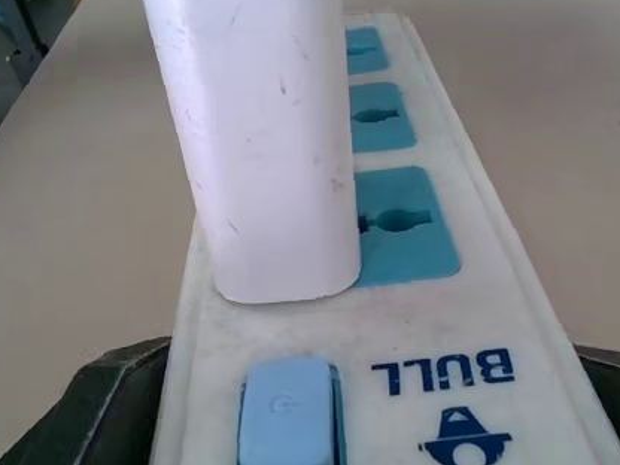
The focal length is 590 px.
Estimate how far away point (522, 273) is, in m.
0.089
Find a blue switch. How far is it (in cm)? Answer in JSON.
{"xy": [288, 425], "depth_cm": 6.9}
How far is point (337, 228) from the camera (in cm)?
8.1
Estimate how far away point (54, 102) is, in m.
0.247
